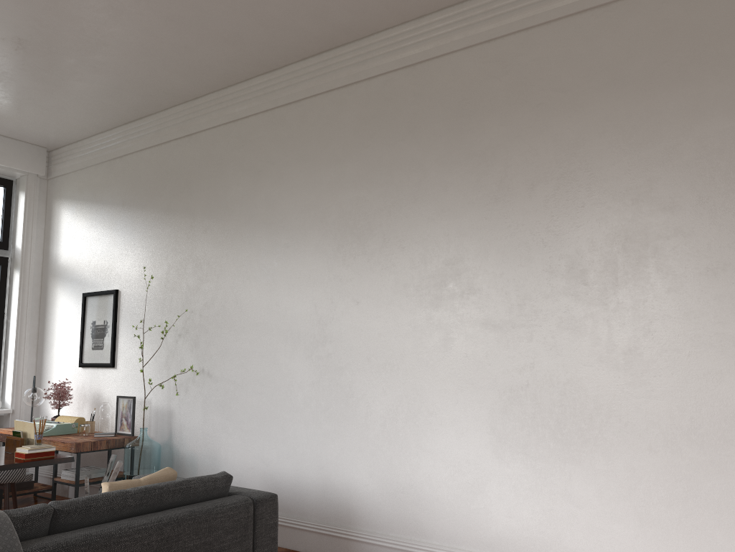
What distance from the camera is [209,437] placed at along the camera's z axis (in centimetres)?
566

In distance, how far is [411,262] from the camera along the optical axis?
15.1 ft

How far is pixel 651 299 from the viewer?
143 inches

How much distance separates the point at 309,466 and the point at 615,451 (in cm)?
234

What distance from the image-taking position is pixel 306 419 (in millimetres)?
5030

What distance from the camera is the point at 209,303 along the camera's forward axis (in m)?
5.83

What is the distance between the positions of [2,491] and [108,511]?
3969 mm

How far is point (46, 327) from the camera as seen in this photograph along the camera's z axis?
24.5 ft

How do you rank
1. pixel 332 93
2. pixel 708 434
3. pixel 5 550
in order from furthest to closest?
pixel 332 93, pixel 708 434, pixel 5 550

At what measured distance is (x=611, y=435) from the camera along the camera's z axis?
3.68 metres

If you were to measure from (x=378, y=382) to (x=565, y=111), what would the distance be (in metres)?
2.24

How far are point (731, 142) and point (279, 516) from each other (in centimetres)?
408

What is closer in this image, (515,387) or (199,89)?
(515,387)

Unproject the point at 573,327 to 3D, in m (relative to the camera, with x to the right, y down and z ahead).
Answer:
(1.25, 0.23, 3.87)

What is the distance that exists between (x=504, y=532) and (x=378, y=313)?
172cm

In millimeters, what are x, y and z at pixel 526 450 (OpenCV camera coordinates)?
(992, 999, 3969)

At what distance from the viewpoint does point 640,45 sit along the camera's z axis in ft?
12.5

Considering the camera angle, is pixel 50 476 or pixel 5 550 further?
pixel 50 476

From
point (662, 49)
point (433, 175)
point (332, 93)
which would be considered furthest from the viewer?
point (332, 93)

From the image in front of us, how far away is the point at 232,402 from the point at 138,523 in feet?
7.79

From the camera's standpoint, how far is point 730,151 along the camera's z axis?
3.47 m

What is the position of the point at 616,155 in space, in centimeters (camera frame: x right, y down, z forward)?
(150, -80, 382)

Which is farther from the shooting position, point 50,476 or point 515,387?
point 50,476
